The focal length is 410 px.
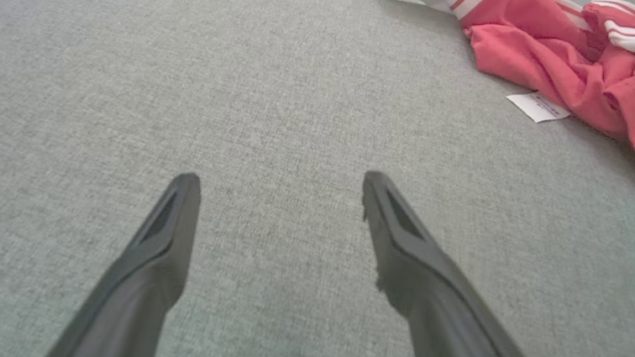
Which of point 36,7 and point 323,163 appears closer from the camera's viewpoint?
point 323,163

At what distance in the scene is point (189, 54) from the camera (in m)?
0.210

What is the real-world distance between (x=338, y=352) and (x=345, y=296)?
0.061 feet

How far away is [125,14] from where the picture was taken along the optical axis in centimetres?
22.3

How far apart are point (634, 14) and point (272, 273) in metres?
0.303

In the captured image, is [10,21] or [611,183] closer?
[10,21]

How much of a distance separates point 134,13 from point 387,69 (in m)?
0.154

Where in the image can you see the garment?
[580,59]

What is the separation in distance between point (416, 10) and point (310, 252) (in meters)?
0.270

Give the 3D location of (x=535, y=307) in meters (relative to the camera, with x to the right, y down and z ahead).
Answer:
(0.082, 0.048, 0.164)

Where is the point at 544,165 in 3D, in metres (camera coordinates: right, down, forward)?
(0.117, -0.007, 0.223)

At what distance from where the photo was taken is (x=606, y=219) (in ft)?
0.678

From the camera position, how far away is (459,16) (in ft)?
1.067

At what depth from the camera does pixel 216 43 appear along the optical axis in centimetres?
22.3

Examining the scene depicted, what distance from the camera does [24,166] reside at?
0.141 m

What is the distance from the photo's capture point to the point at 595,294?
176 mm

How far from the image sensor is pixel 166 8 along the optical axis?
23.8 centimetres
